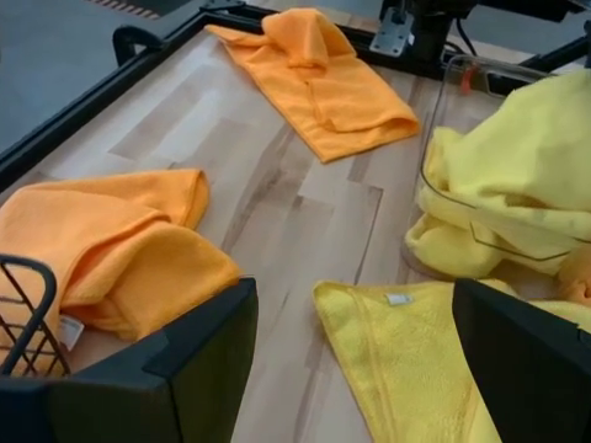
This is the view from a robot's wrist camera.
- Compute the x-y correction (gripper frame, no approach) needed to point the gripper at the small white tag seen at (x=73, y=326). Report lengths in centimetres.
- Left: 18.4 centimetres and down: 10.6 centimetres.
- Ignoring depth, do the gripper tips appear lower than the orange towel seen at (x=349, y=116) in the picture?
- Yes.
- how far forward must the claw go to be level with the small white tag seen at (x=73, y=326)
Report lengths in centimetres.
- 13.9 centimetres.
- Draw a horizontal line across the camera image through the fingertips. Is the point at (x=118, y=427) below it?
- Yes.
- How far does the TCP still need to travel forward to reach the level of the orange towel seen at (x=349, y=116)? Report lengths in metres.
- 0.435 metres.
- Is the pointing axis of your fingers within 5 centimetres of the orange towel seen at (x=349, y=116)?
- Yes.
